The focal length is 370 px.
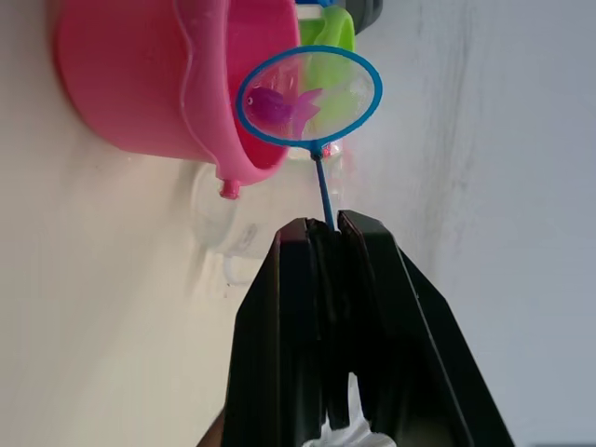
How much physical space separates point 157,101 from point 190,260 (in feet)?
0.538

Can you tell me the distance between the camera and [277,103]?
161 millimetres

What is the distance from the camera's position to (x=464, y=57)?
0.616 metres

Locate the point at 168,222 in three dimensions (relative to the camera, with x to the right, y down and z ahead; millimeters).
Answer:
(-89, 1, 250)

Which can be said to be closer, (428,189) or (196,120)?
(196,120)

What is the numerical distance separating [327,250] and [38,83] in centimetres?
14.6

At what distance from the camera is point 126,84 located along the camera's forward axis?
143 mm

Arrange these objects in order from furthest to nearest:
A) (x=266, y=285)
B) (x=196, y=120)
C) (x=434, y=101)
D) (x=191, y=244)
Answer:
(x=434, y=101) → (x=191, y=244) → (x=196, y=120) → (x=266, y=285)

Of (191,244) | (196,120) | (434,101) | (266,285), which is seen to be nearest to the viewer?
(266,285)

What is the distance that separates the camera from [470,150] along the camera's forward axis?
0.664 m

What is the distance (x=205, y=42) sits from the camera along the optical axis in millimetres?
124

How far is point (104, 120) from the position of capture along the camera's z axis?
0.534ft

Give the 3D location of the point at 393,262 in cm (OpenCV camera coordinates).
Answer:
(1.7, 0.8, 6.6)

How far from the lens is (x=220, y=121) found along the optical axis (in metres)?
0.147

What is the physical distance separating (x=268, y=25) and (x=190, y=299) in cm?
20.8

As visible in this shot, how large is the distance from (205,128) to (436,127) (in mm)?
611

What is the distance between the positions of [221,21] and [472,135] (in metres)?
0.638

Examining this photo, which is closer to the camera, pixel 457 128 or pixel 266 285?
pixel 266 285

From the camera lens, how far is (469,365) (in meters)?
0.059

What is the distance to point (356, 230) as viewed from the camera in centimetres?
7.4

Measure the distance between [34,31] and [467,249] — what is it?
2.420 feet

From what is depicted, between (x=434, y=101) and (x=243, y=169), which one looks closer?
(x=243, y=169)

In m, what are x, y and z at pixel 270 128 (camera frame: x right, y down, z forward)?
(-0.012, -0.039, 0.158)
